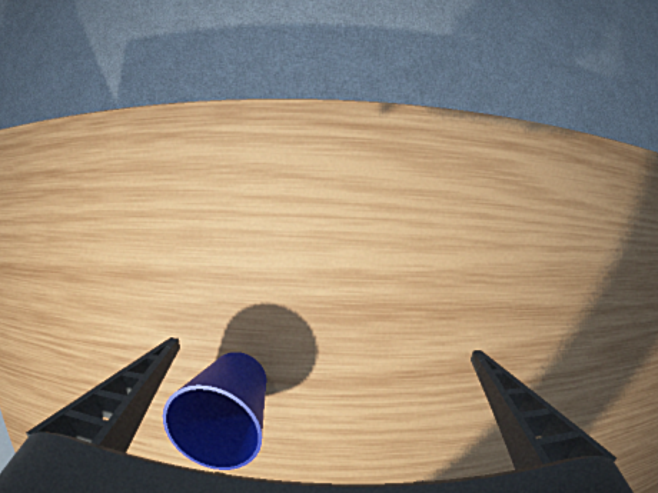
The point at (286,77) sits 1.066 m from the camera.
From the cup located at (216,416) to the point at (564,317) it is 0.387 m.
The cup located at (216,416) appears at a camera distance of 0.314 m.
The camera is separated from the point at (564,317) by 0.347 m.
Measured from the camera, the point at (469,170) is 0.332 m away.
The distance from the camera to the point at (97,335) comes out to 0.348 m.
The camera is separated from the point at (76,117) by 0.325 m.
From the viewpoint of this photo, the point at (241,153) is 0.331 m away.
